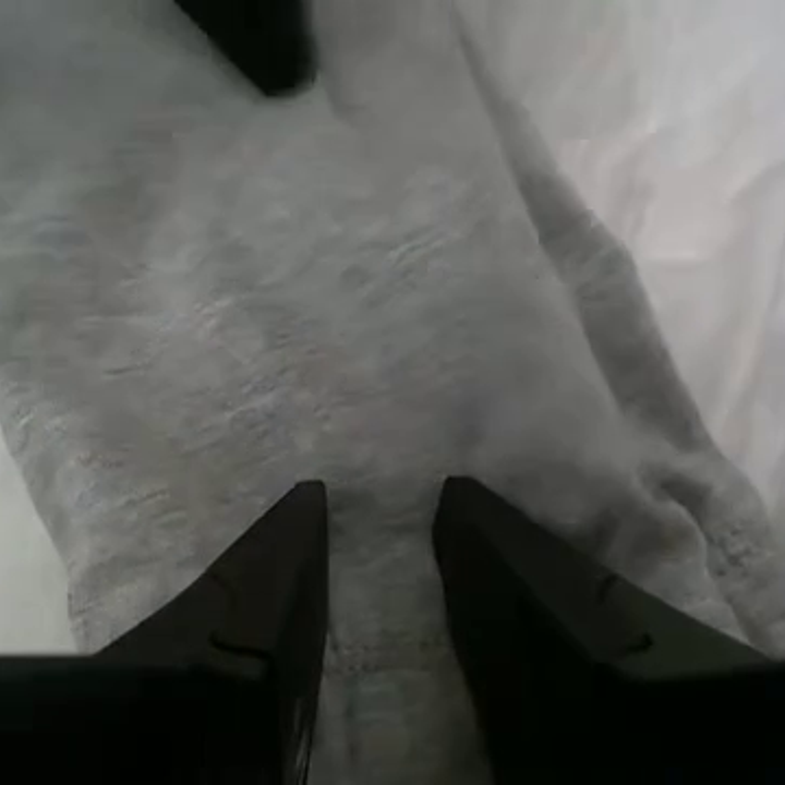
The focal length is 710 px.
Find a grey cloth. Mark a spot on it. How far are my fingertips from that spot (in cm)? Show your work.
Where the fingertips would meet: pixel (383, 515), depth ≈ 10.9 cm
Grey cloth: pixel (299, 286), depth ≈ 11.8 cm
Forward = object depth - fingertip depth = 11.8 - 10.9 = 0.9 cm
Right of the fingertips ≈ -1.3 cm
Down from the fingertips ≈ -3.7 cm
Straight-line distance = sqrt(forward^2 + right^2 + down^2) = sqrt(0.9^2 + (-1.3)^2 + (-3.7)^2) = 4.0 cm
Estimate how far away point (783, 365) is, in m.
0.10
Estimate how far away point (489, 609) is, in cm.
8.3
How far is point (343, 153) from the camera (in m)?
0.12
